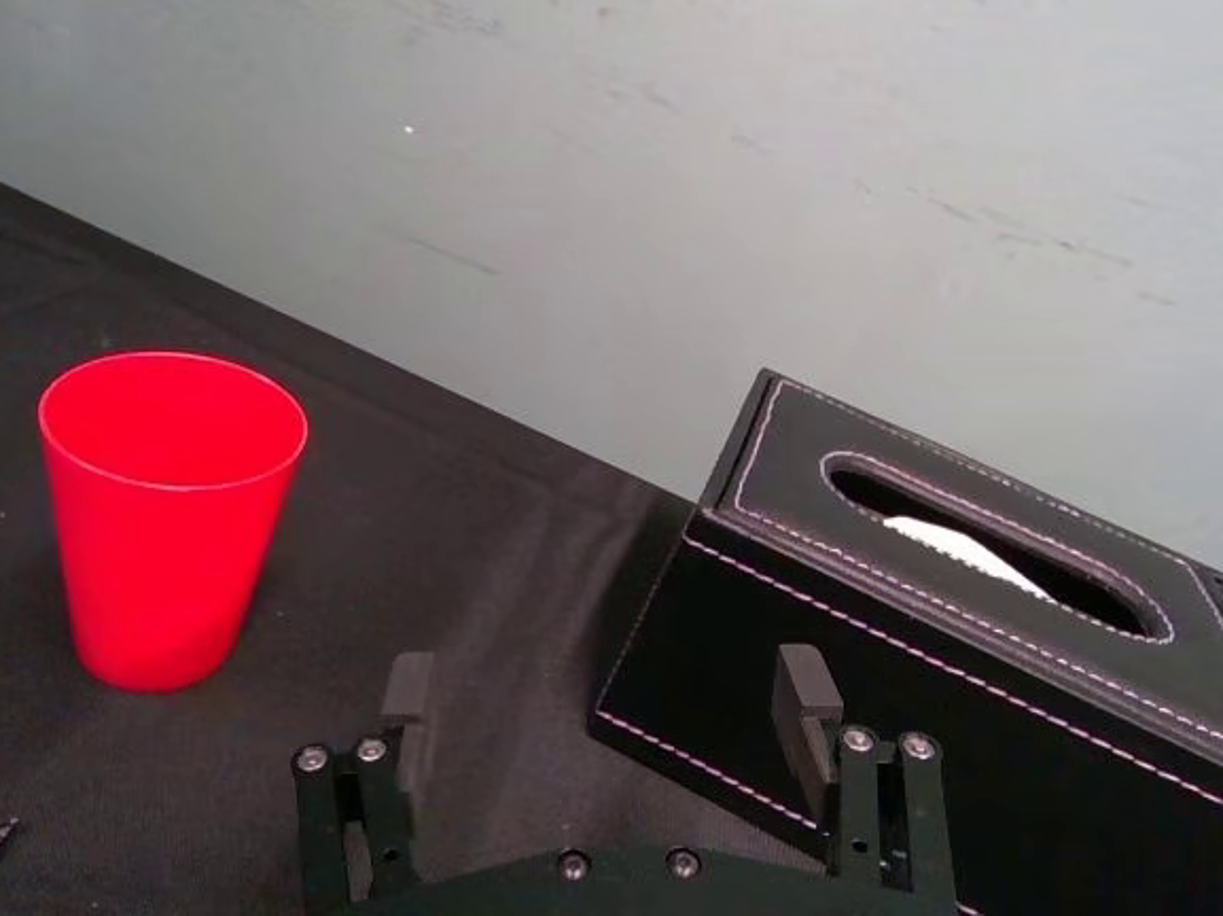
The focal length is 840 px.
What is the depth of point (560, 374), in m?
0.736
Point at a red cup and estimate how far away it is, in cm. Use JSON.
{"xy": [170, 520], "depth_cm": 19.5}
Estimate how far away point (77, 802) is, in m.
0.205
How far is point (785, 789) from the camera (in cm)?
25.2
